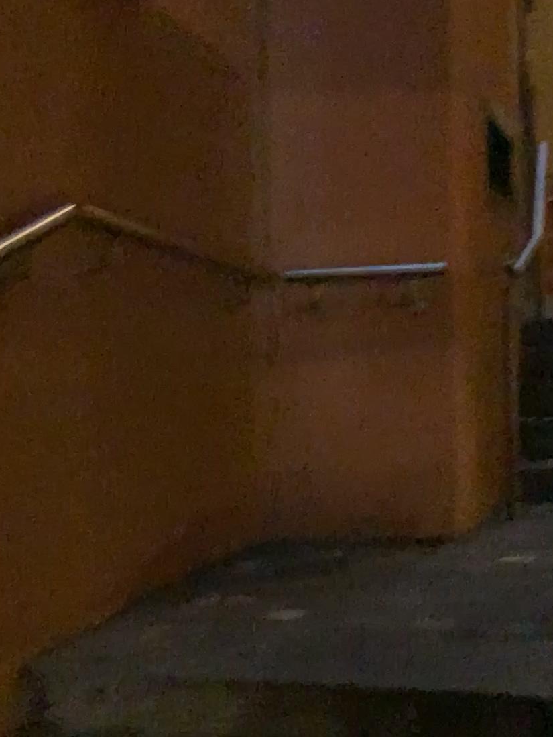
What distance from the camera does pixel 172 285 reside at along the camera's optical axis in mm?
2758

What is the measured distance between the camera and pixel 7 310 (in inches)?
82.0

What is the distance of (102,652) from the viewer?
2108 mm

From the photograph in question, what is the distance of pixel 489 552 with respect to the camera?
2909 mm

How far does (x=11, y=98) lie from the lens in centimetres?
214

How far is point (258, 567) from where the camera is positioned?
2.85 meters

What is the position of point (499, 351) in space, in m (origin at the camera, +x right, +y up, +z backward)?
(0.72, 0.06, -3.42)

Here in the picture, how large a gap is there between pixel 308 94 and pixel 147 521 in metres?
1.49

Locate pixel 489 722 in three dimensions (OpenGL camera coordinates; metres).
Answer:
(0.37, -0.61, -1.81)

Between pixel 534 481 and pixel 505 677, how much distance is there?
2.14 metres

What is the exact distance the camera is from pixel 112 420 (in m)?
2.45

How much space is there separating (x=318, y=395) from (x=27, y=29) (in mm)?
1511

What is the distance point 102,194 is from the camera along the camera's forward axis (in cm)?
245

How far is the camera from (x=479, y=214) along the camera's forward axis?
328cm

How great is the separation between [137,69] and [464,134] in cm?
110

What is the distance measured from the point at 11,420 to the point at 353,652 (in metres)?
0.79

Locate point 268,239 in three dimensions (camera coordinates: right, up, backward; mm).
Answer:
(-24, 398, -3345)
